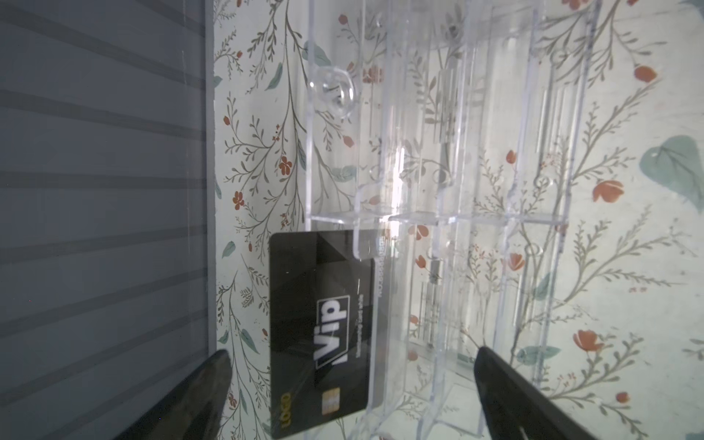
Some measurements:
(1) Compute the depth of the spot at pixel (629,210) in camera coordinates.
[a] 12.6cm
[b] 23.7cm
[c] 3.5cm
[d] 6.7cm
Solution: a
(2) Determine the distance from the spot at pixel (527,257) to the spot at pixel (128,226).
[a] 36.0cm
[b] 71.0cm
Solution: a
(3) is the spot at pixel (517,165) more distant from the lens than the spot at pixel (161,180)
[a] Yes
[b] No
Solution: b
